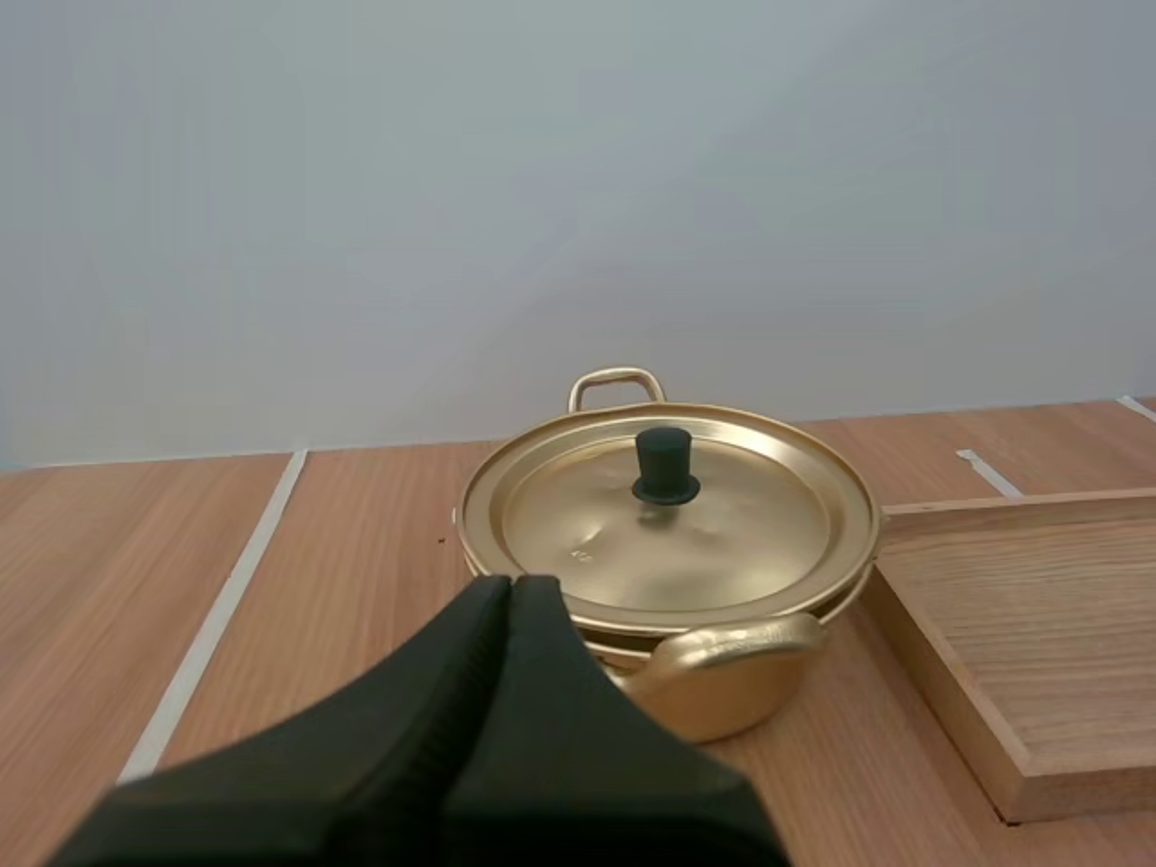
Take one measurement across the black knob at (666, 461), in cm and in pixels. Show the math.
Physical size ≈ 3.1 cm
Endpoints: (666, 427), (666, 504)
Apparent size = 504 − 427 = 77 px
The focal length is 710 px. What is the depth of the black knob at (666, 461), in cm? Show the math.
Depth = focal length × physical size ÷ apparent size = 710 × 3.1 ÷ 77 = 28.6 cm
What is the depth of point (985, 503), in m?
0.371
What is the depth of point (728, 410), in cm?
35.5
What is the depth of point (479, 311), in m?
0.456
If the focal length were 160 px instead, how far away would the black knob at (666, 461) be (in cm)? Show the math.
Depth = focal length × physical size ÷ apparent size = 160 × 3.1 ÷ 77 = 6.4 cm
